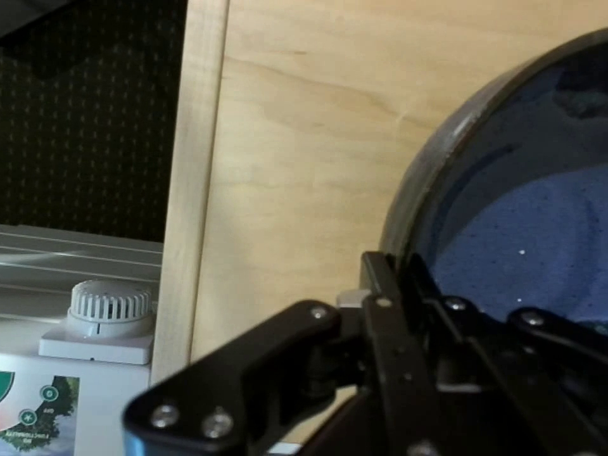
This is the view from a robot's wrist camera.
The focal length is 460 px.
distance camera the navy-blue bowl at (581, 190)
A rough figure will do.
About 8 inches
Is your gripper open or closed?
Nearly or fully closed
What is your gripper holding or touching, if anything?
It appears to be gripping the rim of a blue bowl.
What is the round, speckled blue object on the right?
A bowl
